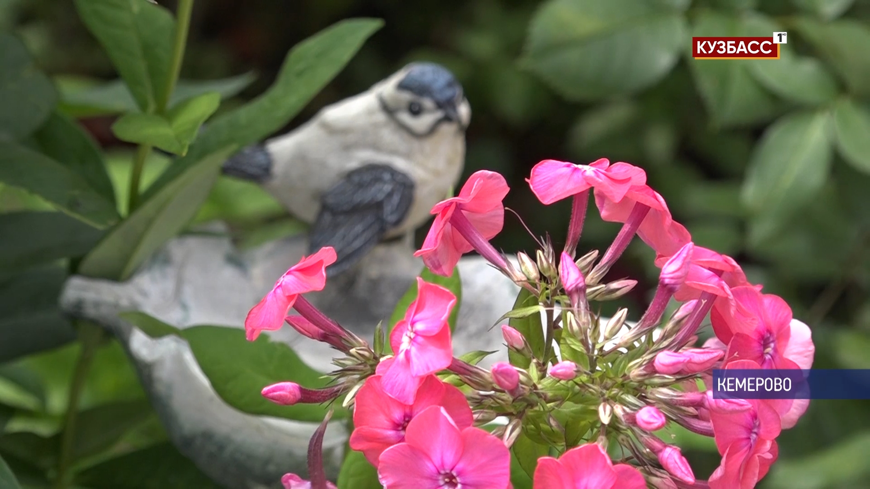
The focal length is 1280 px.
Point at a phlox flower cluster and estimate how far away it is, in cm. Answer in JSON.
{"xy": [541, 377], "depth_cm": 31.8}
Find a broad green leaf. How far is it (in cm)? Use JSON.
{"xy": [282, 92], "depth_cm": 42.1}
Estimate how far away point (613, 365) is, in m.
0.318
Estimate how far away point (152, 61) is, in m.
0.429
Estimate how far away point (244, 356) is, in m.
0.366
